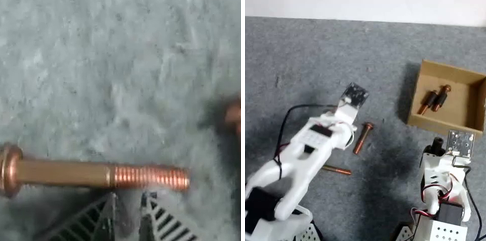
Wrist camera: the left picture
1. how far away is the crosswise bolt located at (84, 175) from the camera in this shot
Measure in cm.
I'd estimate 13.6 cm.
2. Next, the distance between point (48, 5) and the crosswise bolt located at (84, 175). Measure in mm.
My estimate is 75 mm.
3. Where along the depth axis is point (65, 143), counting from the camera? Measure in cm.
I'd estimate 14.9 cm.
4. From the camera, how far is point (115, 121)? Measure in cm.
That's 14.7 cm.
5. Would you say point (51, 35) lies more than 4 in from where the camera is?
Yep
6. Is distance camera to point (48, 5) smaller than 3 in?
Nope
